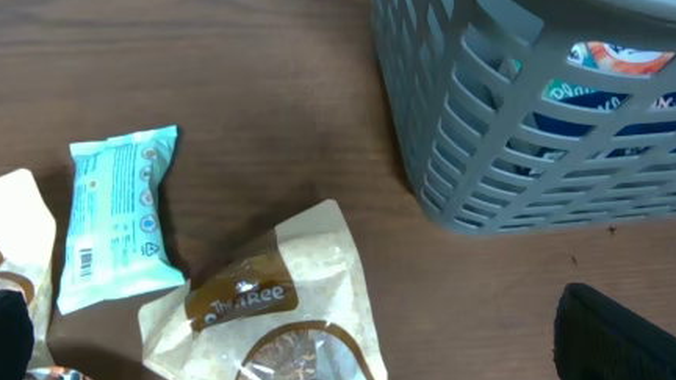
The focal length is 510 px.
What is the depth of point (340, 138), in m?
0.409
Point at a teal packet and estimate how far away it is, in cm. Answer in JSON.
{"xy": [118, 266], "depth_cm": 33.5}
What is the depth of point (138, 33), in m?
0.479
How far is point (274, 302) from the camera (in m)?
0.306
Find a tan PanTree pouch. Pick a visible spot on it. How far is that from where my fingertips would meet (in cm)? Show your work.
Where the fingertips would meet: at (264, 321), depth ≈ 9.5 cm
Tan PanTree pouch: at (260, 335), depth ≈ 29.4 cm
Ahead = object depth - fingertip depth = 29.4 - 9.5 = 19.9 cm
Right of the fingertips ≈ -0.4 cm
Down from the fingertips ≈ 7.8 cm
Distance = sqrt(ahead^2 + right^2 + down^2) = sqrt(19.9^2 + (-0.4)^2 + 7.8^2) = 21.4 cm
